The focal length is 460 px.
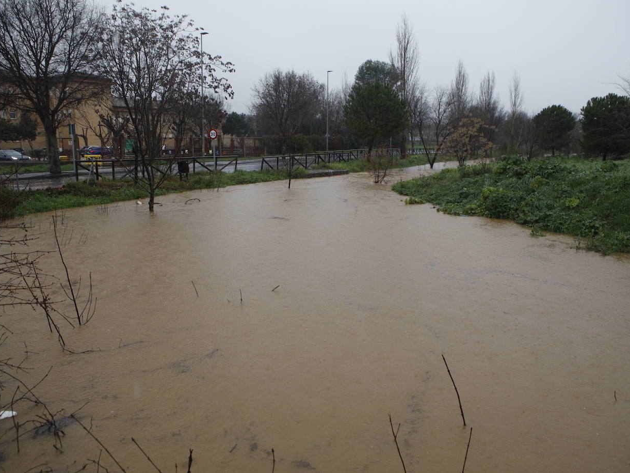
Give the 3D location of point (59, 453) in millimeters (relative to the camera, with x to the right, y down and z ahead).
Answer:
(-1496, 1268, 2712)

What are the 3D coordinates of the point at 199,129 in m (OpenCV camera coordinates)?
(-6.47, -5.97, 25.99)

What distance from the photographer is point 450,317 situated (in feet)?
15.6

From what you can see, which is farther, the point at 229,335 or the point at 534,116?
the point at 534,116

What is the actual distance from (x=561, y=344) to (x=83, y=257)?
20.6ft

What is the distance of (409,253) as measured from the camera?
7.39 m

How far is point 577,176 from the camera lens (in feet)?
35.1

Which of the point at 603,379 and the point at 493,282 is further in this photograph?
the point at 493,282

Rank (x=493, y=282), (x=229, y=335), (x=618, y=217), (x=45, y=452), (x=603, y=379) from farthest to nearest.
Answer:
(x=618, y=217) > (x=493, y=282) > (x=229, y=335) > (x=603, y=379) > (x=45, y=452)

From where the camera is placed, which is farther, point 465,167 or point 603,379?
point 465,167

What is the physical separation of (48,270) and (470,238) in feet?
22.0

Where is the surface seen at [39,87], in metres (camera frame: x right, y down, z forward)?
(-10.83, -5.86, 18.27)

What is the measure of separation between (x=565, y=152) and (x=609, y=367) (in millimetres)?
29884

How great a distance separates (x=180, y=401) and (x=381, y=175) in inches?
730

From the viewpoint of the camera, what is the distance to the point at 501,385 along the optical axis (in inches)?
138

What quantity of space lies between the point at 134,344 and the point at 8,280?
2.51 meters

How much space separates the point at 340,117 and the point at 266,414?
44.3 meters

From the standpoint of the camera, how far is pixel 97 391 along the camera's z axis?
11.1 ft

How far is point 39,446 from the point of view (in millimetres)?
2761

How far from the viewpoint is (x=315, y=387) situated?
11.4ft

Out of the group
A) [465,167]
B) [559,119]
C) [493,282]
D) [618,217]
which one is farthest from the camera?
[559,119]

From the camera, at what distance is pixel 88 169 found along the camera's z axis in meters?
15.4

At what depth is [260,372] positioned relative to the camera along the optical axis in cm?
370
